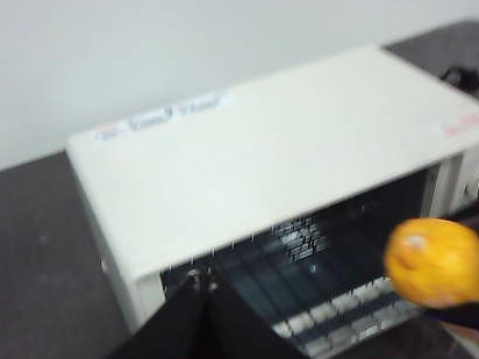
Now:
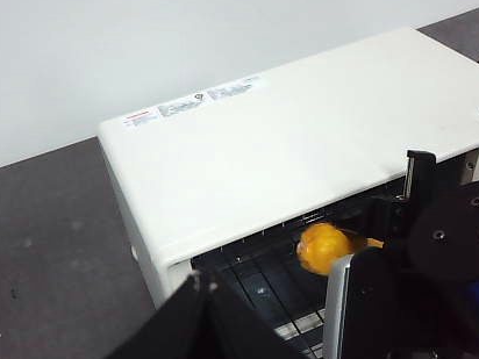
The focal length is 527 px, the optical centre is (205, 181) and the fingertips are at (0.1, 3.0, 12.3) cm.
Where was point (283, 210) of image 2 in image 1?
[251, 223]
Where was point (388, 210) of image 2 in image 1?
[353, 225]
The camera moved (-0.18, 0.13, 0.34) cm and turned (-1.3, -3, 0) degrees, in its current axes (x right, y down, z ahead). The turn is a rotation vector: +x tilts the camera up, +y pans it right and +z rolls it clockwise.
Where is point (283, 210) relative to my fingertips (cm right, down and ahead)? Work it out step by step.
In image 1: (251, 223)
Lens distortion: small
Without the rotation = (251, 223) rotated by (1.3, 3, 0) degrees = (279, 211)
Disparity in x = 279 − 283 = -4 px, too small to triangulate
Estimated depth ≈ 38.2 cm
Right of the camera = (x − centre x) × depth ÷ focal length = (283 − 205) × 38.2 ÷ 527 = 5.7 cm
Down from the camera = (y − centre y) × depth ÷ focal length = (210 − 181) × 38.2 ÷ 527 = 2.1 cm
Offset = (right, down, depth) − fingertips = (5.7, 2.1, 38.2) − (0.1, 3.0, 12.3) = (5.6, -0.9, 25.9) cm
Between the fingers? no
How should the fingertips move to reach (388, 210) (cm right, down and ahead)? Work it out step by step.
In image 1: (353, 225)
Lens distortion: small
Without the rotation = (353, 225) rotated by (1.3, 3, 0) degrees = (383, 214)
Disparity in x = 383 − 388 = -5 px, too small to triangulate
Estimated depth ≈ 31.6 cm
Right of the camera = (x − centre x) × depth ÷ focal length = (388 − 205) × 31.6 ÷ 527 = 11.0 cm
Down from the camera = (y − centre y) × depth ÷ focal length = (210 − 181) × 31.6 ÷ 527 = 1.7 cm
Offset = (right, down, depth) − fingertips = (11.0, 1.7, 31.6) − (0.1, 3.0, 12.3) = (10.9, -1.3, 19.3) cm
Between the fingers? no
